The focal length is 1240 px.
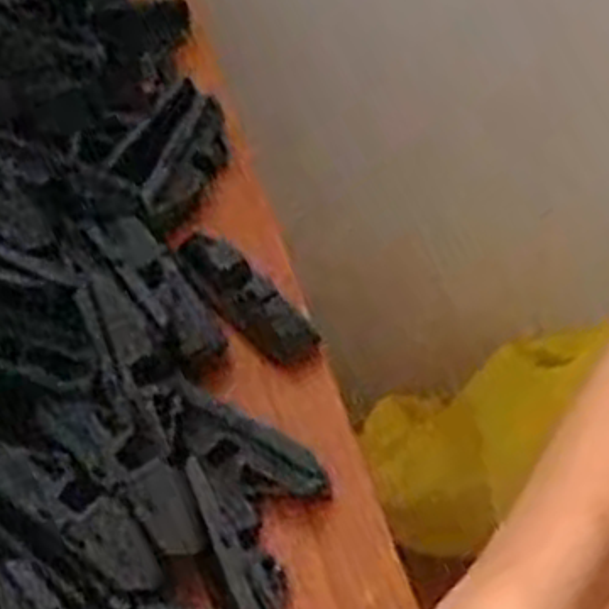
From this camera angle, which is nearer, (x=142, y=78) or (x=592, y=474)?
(x=592, y=474)

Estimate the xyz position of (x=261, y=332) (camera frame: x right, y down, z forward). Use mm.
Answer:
(-16, 11, 456)

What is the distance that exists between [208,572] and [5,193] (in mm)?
171

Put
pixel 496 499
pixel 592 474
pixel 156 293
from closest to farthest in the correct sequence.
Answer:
pixel 592 474
pixel 156 293
pixel 496 499

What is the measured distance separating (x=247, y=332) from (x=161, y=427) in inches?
2.21

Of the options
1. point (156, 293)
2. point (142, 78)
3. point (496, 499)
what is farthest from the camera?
point (496, 499)

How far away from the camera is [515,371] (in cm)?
100.6

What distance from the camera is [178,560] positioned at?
1.261 ft

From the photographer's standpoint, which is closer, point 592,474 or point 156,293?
point 592,474

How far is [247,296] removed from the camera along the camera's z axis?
464 millimetres

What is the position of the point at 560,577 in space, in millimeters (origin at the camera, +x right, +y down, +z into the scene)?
(70, 74, 331)

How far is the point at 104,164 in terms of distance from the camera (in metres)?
0.51

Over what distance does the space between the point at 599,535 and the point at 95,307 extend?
0.20 m

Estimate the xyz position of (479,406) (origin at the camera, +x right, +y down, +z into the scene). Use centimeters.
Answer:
(14.2, 8.3, 99.7)

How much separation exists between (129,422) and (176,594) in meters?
0.06

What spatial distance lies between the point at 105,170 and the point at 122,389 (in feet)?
0.40

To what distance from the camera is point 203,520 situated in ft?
1.31

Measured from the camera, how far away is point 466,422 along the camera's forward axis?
992 mm

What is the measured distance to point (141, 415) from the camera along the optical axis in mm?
416

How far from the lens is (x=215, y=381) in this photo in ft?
1.44

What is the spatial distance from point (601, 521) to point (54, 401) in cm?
17.9

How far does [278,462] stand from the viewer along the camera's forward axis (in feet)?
1.39
